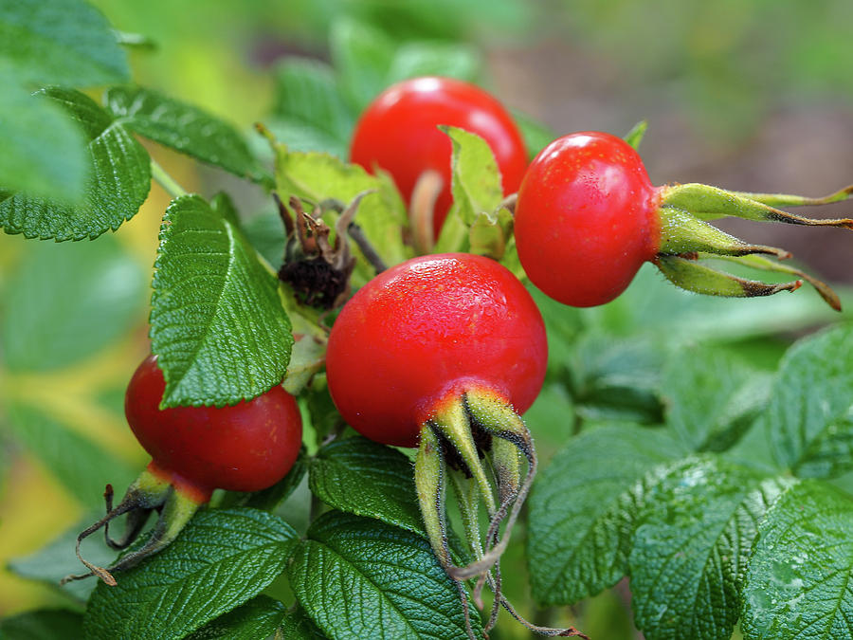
1. Does a 4.7 centimeters opening suffice to grasp the bright red rose hip at 422,139 across its width?
Yep.
2. which one is more distant the green leaf at 213,311 or the bright red rose hip at 422,139
The bright red rose hip.
3. Figure out the length of the glossy red fruit at 432,344.
Approx. 2.4 centimeters.
4. Length of the curled sepal tip at 715,280?
Approx. 1.6 centimeters.
5. From the green leaf at 213,311, how far is the glossy red fruit at 432,344?
Approx. 2.4 centimeters.
